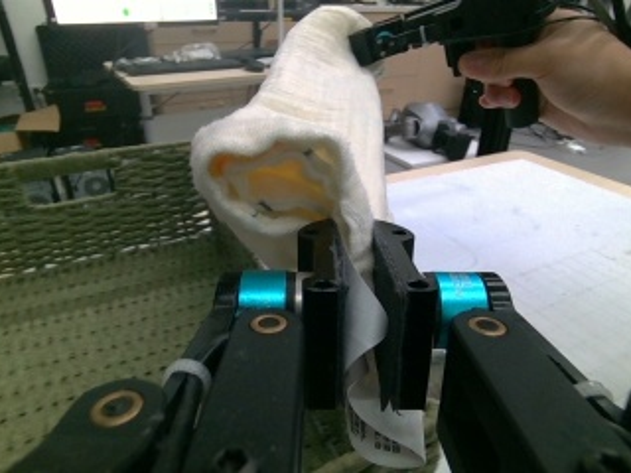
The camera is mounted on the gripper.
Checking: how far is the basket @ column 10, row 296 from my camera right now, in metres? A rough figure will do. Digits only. 0.39
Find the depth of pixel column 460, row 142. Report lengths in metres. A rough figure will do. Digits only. 2.56
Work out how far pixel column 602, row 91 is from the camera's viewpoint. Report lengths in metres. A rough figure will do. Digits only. 0.26
